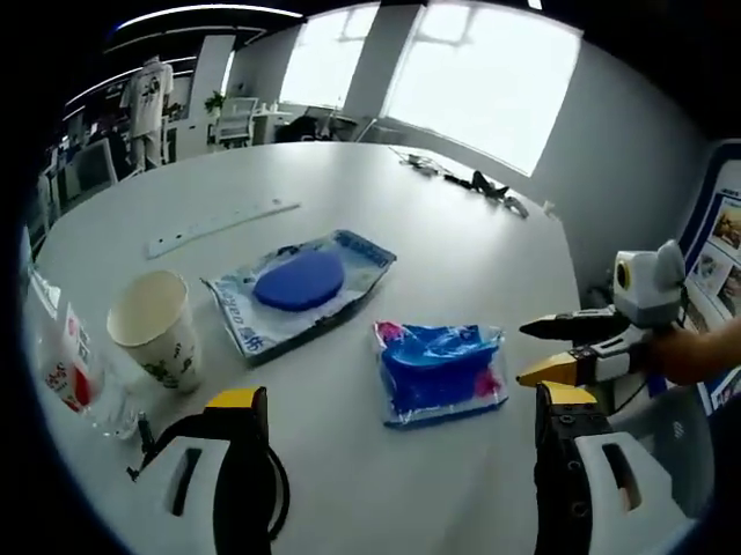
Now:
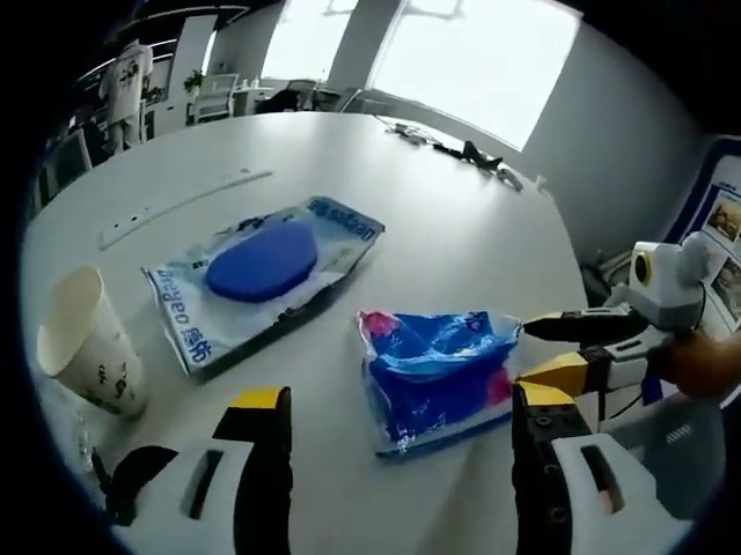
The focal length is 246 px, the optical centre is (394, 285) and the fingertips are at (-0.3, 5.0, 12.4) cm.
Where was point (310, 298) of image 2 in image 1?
[339, 310]
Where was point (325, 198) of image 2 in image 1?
[348, 231]
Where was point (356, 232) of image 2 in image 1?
[373, 261]
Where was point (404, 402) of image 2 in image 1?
[407, 387]
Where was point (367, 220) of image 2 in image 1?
[382, 251]
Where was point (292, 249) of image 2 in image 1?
[323, 272]
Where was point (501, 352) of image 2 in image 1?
[485, 354]
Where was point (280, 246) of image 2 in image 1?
[314, 270]
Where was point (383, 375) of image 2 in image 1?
[392, 364]
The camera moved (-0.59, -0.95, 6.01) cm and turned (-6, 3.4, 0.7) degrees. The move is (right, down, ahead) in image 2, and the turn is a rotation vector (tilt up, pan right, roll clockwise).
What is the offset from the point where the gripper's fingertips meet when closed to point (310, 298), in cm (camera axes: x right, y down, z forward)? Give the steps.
In image 1: (339, 310)
Lens distortion: too large to triangulate
Estimated depth ≈ 17.2 cm
Right of the camera ≈ -6.1 cm
Down from the camera ≈ 1.0 cm
From the fingertips = (right, down, depth) - fingertips = (-6.1, 1.0, 17.2) - (-0.3, 5.0, 12.4) = (-5.8, -4.0, 4.8) cm
Would the fingertips close on that exact spot? no
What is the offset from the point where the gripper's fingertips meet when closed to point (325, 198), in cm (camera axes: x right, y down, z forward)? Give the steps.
In image 1: (348, 231)
Lens distortion: small
With the camera's turn undone = (348, 231) rotated by (6, -3.4, -0.7) degrees = (330, 203)
Disparity in x = 330 - 325 = 5 px, too small to triangulate
Estimated depth ≈ 25.7 cm
Right of the camera ≈ -7.7 cm
Down from the camera ≈ -9.8 cm
From the fingertips = (right, down, depth) - fingertips = (-7.7, -9.8, 25.7) - (-0.3, 5.0, 12.4) = (-7.4, -14.8, 13.3) cm
Would the fingertips close on that exact spot? no
